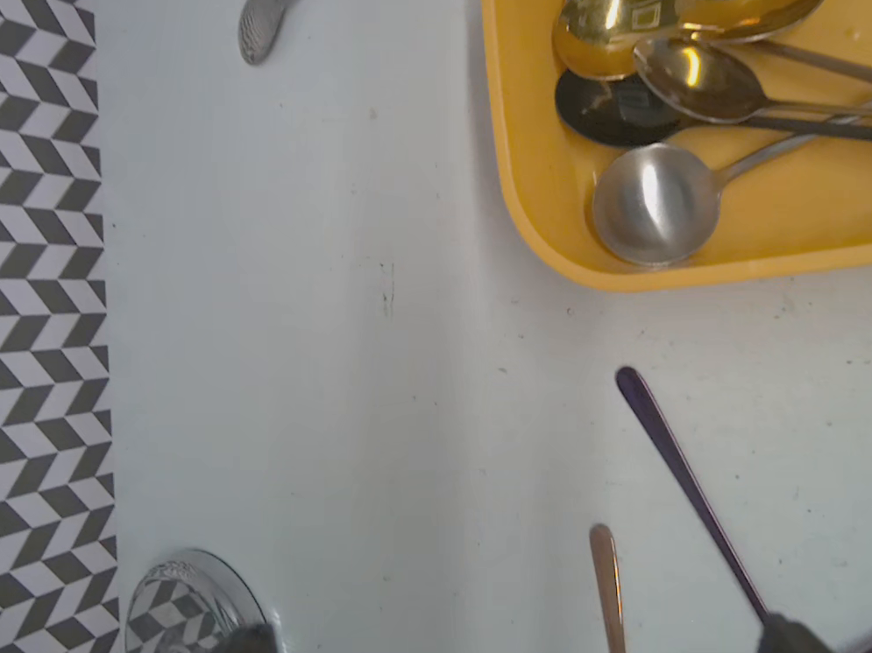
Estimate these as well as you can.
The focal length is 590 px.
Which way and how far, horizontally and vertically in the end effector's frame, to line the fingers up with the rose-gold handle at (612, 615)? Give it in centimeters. right by 5.9 and down by 16.7
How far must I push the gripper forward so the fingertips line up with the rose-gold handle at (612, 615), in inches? 5.1
